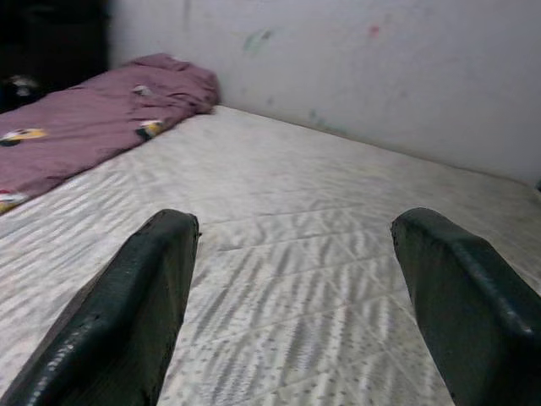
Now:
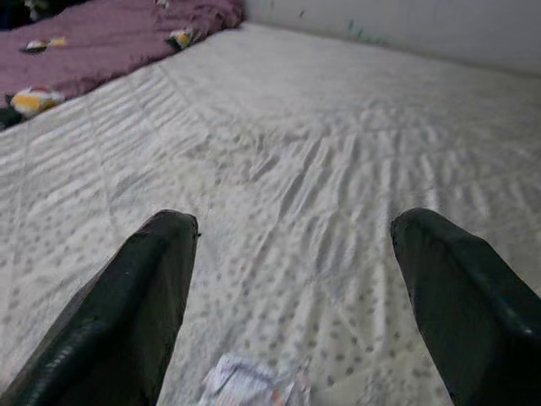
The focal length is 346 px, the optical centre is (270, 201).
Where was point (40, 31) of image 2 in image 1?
[20, 120]
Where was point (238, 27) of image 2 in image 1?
[210, 112]
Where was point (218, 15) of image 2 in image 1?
[191, 103]
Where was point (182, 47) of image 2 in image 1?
[151, 136]
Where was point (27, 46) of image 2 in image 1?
[4, 138]
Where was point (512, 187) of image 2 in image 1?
hidden
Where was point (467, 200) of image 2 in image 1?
[375, 319]
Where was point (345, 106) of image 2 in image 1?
[288, 207]
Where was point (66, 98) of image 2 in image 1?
[28, 198]
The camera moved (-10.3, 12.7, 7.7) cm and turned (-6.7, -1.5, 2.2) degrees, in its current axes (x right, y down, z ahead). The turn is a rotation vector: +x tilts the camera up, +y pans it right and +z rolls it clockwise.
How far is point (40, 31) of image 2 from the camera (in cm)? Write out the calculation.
Same point in image 1: (20, 120)
Lens distortion: small
Corrected for the turn = (20, 120) rotated by (6.7, 1.5, -2.2) degrees = (22, 88)
Shift in y = 88 - 31 = 57 px
Pixels from centre = 88 - 201 = -113 px
Depth = (focal length * move down - pixels from centre * move ahead) / shift = (346 * 12.7 - (-113) * 7.7) / 57 = (4394.2 - (-870.1)) / 57 = 5264.3 / 57 = 92.4 cm
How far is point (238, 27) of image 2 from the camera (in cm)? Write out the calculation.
Same point in image 1: (210, 112)
Lens distortion: small
Corrected for the turn = (210, 112) rotated by (6.7, 1.5, -2.2) degrees = (213, 70)
Shift in y = 70 - 27 = 43 px
Pixels from centre = 70 - 201 = -131 px
Depth = (focal length * move down - pixels from centre * move ahead) / shift = (346 * 12.7 - (-131) * 7.7) / 43 = (4394.2 - (-1008.7)) / 43 = 5402.9 / 43 = 125.6 cm
